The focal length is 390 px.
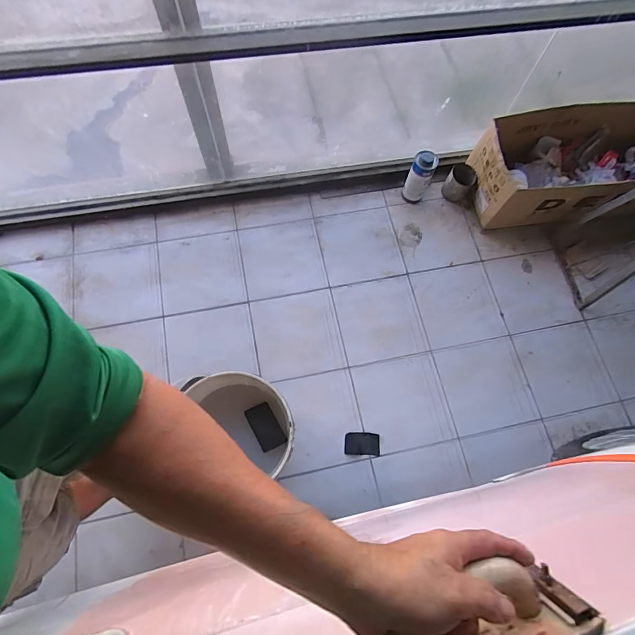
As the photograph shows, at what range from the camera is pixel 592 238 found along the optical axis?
157.8 cm

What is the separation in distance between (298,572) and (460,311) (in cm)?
130.4

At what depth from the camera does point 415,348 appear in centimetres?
138.7

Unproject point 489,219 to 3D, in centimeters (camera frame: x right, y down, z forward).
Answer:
(65.6, -37.2, 147.3)

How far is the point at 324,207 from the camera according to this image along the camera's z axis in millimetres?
1594

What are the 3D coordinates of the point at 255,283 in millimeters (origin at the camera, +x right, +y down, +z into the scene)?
(-239, -131, 1476)

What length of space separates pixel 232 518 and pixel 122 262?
147.1 centimetres

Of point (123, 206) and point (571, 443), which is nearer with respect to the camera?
point (571, 443)

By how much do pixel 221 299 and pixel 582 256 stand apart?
139.8 centimetres

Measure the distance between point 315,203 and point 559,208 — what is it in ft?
3.02

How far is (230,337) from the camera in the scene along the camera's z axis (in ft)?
4.51

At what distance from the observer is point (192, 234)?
60.82 inches

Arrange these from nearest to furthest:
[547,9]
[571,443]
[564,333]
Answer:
1. [547,9]
2. [571,443]
3. [564,333]

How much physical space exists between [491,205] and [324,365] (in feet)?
2.79

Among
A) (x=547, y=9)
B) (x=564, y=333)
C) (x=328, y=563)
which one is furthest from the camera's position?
(x=564, y=333)

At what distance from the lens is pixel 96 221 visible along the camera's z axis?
154.9 centimetres

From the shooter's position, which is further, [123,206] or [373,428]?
[123,206]

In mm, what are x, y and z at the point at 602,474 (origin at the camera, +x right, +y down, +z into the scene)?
(485, 267, 657)

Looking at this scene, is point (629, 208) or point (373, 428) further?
point (629, 208)

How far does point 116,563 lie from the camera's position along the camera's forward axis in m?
1.16

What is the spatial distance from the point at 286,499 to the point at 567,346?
146.3 cm

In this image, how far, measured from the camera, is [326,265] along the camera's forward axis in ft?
4.93

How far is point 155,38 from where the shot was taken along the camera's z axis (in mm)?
1028
